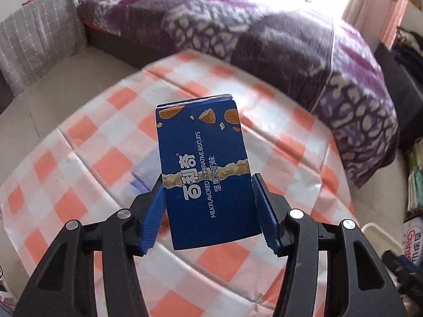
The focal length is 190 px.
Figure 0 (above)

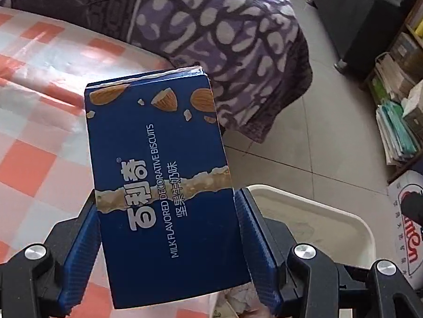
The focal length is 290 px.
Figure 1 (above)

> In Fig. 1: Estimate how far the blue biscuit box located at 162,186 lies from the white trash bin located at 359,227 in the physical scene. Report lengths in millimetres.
approx. 358 millimeters
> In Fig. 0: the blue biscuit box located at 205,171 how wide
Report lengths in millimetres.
approx. 55 millimeters
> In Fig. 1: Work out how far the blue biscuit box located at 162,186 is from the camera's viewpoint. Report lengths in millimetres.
approx. 111 millimeters
